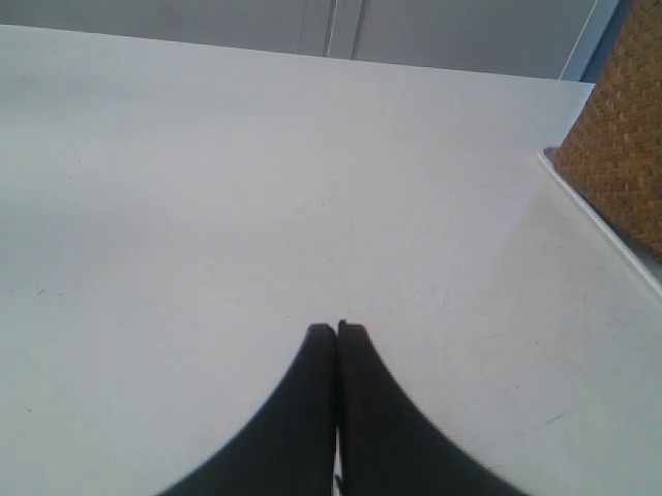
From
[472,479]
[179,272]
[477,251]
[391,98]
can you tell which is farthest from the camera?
[391,98]

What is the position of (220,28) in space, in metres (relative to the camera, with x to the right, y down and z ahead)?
(-0.201, -0.366, 0.951)

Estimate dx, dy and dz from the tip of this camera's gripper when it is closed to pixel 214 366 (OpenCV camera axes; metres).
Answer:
(-0.064, 0.046, 0.161)

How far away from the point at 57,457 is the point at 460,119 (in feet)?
1.78

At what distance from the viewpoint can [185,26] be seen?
950 mm

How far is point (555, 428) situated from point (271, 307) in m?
0.18

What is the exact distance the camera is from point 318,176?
461 mm

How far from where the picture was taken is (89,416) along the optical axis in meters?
0.25

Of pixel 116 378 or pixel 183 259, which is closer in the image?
pixel 116 378

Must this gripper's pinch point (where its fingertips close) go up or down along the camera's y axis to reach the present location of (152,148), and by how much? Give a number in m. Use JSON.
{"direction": "up", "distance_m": 0.100}

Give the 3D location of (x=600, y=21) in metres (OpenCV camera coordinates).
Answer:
(0.605, -0.456, 1.148)

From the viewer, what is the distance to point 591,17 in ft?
3.71

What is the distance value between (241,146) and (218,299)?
0.20 metres

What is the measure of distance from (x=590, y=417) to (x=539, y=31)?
1.00 meters

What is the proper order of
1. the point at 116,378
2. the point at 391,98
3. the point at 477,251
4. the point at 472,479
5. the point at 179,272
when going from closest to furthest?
1. the point at 472,479
2. the point at 116,378
3. the point at 179,272
4. the point at 477,251
5. the point at 391,98

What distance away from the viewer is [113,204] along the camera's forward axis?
14.91 inches

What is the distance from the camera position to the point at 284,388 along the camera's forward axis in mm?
85

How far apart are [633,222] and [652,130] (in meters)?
0.08

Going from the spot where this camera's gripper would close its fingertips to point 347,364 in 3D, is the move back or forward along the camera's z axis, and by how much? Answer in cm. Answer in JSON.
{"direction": "back", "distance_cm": 2.4}

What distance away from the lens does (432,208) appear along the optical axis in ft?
1.48

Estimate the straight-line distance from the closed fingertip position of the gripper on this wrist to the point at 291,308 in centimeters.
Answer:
20.6

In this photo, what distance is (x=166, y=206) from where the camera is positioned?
1.273 feet

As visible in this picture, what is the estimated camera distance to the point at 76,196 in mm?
378

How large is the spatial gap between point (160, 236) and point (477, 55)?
0.91m

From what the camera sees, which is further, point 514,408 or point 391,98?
point 391,98

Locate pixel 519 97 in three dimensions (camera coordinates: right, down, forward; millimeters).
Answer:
(271, -181, 729)

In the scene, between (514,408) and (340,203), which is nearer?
(514,408)
